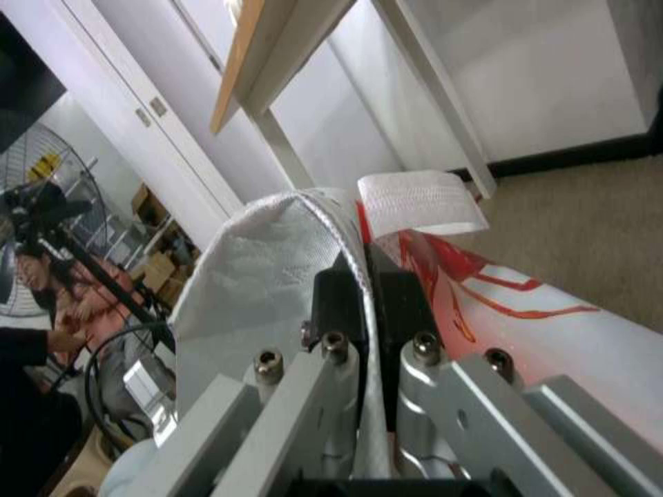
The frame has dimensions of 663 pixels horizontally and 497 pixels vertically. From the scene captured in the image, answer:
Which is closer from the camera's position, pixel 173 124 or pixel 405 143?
pixel 173 124

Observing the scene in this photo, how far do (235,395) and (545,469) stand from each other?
0.205 feet

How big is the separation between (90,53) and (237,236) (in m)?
1.069

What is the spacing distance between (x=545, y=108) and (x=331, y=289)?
1.027 meters

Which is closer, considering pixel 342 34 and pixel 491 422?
pixel 491 422

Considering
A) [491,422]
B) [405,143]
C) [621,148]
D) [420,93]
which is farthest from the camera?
[405,143]

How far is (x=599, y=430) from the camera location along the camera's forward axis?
65 millimetres

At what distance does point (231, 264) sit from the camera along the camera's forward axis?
0.514ft

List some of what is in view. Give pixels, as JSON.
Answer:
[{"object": "white strap handle", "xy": [422, 203]}]

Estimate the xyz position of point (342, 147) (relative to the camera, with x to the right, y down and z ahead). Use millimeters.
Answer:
(38, -319, 1395)

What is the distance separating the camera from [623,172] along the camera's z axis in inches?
32.01

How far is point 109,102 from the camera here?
1.031 m

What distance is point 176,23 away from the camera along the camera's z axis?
44.00 inches

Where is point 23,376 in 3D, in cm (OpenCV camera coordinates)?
(-114.4, 35.2, 122.6)

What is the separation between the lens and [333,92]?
136.4 cm

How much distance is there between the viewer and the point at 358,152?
4.686ft

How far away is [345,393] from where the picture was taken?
0.090 metres

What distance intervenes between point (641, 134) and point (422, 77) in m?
0.543
